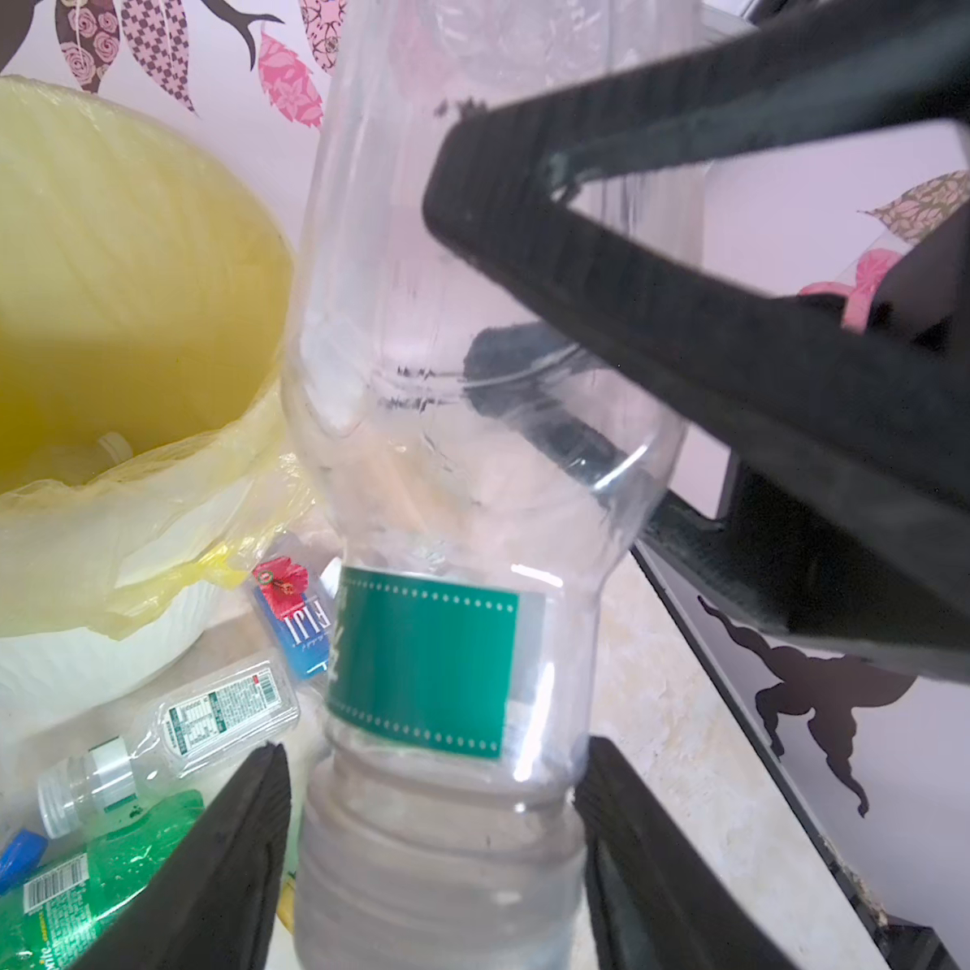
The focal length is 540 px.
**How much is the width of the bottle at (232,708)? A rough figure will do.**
Around 5 centimeters

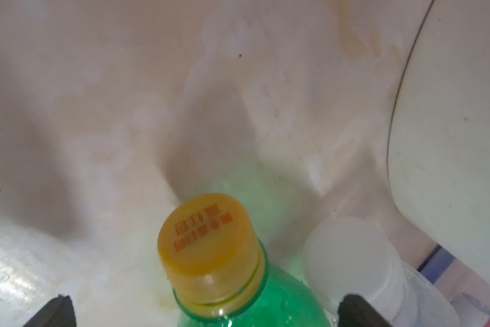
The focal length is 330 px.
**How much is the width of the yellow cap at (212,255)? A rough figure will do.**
Around 3 centimeters

